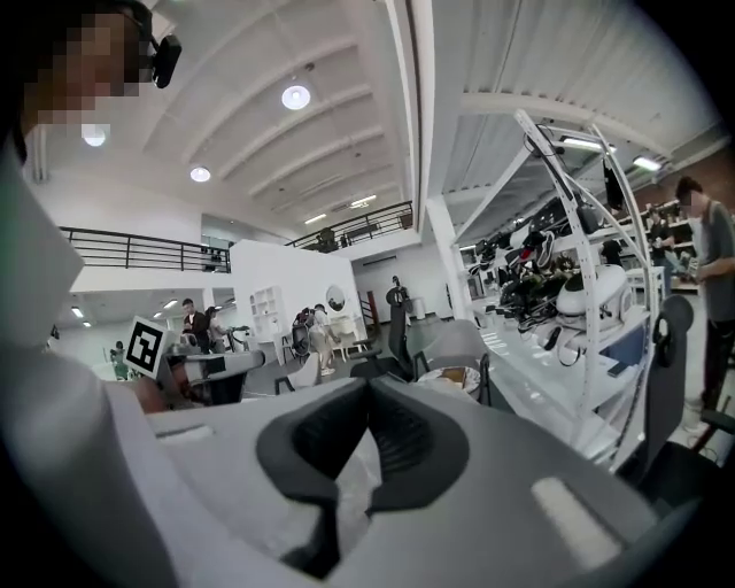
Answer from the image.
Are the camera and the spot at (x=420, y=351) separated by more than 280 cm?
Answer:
No.
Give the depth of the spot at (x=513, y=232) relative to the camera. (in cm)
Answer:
~98.3 cm.
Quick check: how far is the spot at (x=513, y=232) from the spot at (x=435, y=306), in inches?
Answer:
~174.7 in.
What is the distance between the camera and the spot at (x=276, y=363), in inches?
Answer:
~151.9 in.
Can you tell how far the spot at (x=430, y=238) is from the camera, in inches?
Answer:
~185.9 in.
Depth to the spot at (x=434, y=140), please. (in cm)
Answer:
~122.9 cm.
